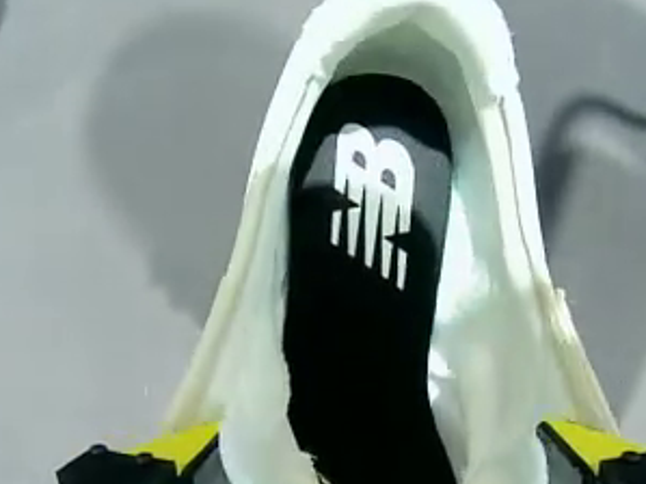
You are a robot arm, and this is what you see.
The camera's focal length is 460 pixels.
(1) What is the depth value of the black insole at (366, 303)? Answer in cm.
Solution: It's 16.7 cm away.
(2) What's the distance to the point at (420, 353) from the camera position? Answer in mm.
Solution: Approximately 167 mm.
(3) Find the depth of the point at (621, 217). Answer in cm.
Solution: 20.1 cm, roughly.
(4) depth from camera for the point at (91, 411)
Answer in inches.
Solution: 8.3 in.
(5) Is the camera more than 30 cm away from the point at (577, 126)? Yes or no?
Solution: no
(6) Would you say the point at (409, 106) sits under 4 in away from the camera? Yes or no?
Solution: no
